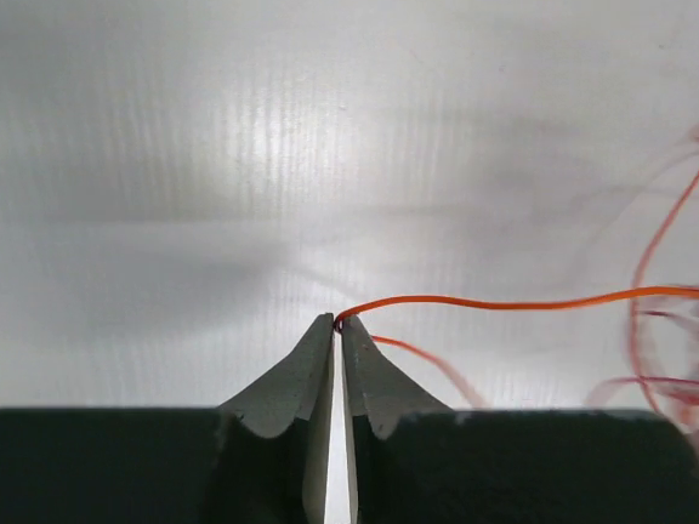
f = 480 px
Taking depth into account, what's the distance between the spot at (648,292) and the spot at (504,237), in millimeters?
about 105 mm

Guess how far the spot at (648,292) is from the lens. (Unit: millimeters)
about 257 mm

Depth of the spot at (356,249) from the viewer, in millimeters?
about 188 mm

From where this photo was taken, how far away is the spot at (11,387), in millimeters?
about 156 mm

